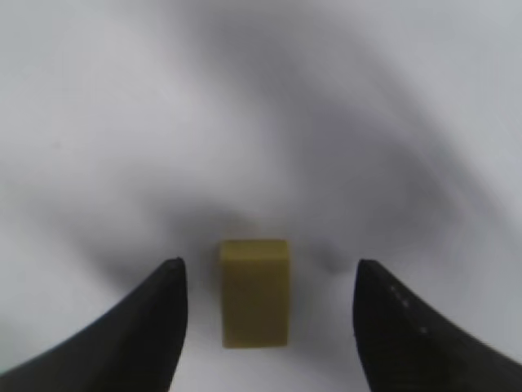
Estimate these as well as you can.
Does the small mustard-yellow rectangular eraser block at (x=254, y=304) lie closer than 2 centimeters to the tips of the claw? yep
